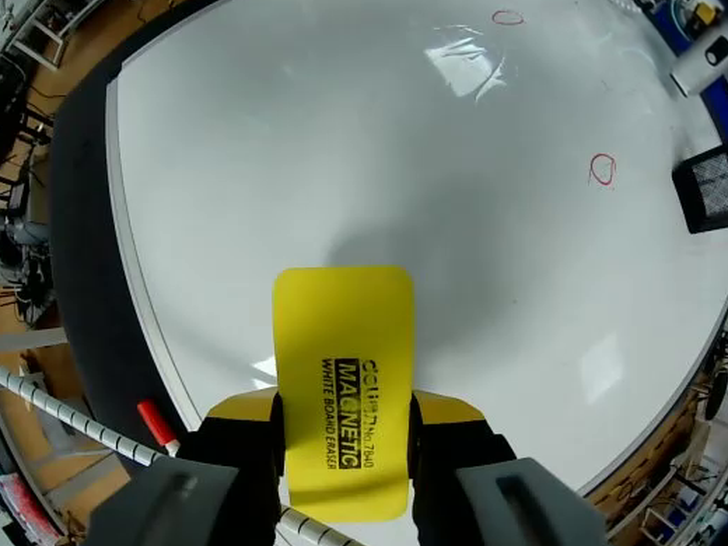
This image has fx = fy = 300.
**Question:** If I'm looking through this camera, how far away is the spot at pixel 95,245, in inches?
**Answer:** The spot at pixel 95,245 sits about 6.6 in away.

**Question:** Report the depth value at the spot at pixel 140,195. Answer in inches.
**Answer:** That's 6.6 in.

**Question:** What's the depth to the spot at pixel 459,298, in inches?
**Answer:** Roughly 6.5 in from the viewpoint.

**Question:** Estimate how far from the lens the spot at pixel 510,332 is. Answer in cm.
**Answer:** It's about 16.3 cm away.

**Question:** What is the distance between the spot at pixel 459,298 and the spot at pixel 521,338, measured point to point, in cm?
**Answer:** My estimate is 5.1 cm.

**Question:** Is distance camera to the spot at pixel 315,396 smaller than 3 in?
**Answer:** nope

